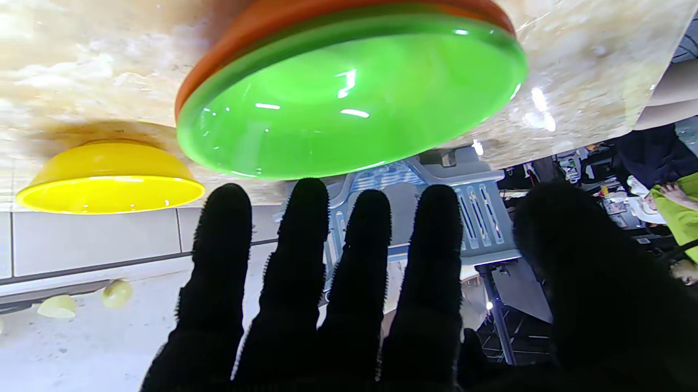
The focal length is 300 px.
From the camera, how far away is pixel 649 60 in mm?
296

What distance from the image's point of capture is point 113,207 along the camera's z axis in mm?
320

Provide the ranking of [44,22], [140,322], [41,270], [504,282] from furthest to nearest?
[504,282], [140,322], [41,270], [44,22]

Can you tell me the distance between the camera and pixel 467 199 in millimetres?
472

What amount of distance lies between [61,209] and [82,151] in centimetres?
9.3

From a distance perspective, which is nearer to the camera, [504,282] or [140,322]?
[140,322]

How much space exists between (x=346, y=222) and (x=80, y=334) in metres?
0.434

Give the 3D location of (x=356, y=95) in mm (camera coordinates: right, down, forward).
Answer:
(15, -73, 218)

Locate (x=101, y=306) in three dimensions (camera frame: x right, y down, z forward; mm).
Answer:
(-375, 179, 472)

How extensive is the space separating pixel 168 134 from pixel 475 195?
42.7 cm

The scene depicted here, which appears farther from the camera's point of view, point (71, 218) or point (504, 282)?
point (504, 282)

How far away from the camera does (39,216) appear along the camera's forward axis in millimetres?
440

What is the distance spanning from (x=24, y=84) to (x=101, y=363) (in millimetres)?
464

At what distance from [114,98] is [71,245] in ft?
1.266

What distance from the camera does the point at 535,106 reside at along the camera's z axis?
0.375m

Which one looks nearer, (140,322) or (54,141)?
(54,141)

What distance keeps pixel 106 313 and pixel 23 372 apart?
11.1cm

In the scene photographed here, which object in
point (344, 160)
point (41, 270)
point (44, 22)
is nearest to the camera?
point (44, 22)

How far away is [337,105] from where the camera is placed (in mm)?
224

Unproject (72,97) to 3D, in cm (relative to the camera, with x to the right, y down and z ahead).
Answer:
(-17.8, -6.6, 19.8)

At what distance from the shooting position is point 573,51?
0.841 feet

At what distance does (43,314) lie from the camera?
1.353ft

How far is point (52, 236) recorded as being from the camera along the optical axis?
0.444m
